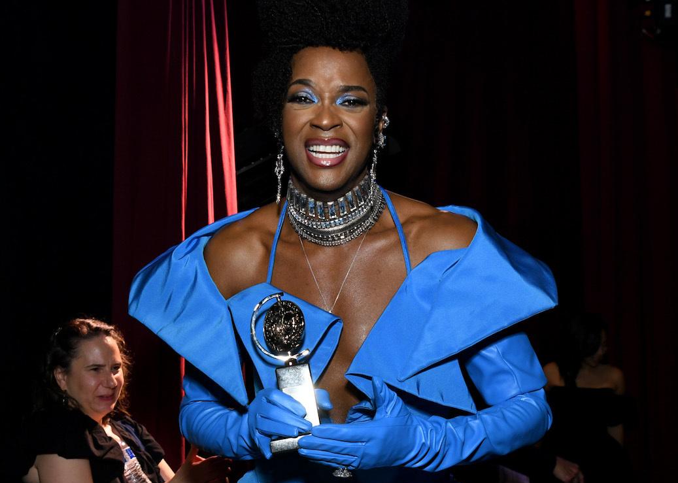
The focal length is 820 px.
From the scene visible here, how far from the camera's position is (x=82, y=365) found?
2.28 meters

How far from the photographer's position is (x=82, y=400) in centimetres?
225

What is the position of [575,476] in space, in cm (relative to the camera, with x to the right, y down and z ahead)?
(94, 94, 329)

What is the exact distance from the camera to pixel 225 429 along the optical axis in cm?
144

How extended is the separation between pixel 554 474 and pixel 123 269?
1.92m

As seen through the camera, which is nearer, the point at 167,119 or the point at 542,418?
the point at 542,418

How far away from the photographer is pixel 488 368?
148cm

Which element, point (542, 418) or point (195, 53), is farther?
point (195, 53)

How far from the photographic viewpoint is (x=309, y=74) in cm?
156

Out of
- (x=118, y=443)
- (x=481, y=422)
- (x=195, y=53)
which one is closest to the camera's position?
(x=481, y=422)

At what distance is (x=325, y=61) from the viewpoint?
1.56 metres

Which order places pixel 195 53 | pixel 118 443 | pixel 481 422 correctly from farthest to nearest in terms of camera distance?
pixel 195 53, pixel 118 443, pixel 481 422

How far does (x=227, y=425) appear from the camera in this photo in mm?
1444

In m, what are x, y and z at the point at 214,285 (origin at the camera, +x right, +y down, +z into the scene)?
(-0.24, 0.08, 1.59)

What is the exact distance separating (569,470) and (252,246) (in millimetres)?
2154

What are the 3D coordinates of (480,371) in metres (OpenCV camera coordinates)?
(0.26, 0.24, 1.49)

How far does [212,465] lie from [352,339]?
2.76ft

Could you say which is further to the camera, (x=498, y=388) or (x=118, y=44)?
(x=118, y=44)

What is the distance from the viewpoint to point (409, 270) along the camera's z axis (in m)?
1.55

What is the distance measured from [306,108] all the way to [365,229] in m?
0.26

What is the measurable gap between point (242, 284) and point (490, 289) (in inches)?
19.4

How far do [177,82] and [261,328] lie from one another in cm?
132

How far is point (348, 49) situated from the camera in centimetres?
158
